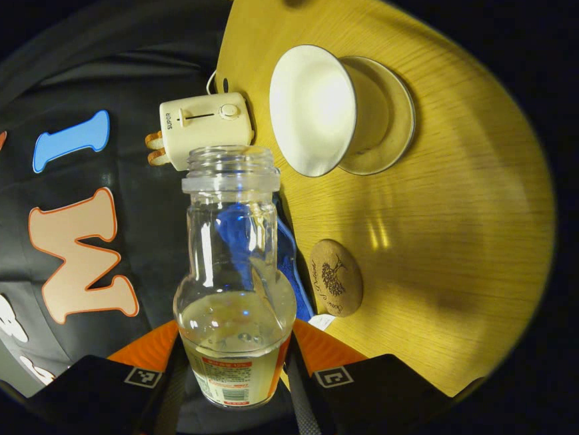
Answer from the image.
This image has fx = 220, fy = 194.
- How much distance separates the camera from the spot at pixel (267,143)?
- approximately 31.3 centimetres
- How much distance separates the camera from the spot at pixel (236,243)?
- approximately 7.8 centimetres
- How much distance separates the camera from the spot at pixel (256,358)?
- approximately 7.4 centimetres
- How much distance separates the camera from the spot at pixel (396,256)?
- approximately 14.6 centimetres
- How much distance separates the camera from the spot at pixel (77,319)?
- approximately 28.1 centimetres
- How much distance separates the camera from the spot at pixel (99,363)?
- approximately 3.9 centimetres
